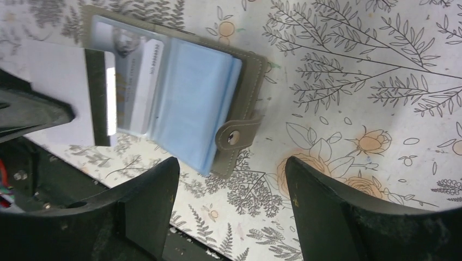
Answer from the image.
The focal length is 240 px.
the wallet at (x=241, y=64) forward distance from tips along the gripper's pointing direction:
6 cm
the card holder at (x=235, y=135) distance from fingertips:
2 cm
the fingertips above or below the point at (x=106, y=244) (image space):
above
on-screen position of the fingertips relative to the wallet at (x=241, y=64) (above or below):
below
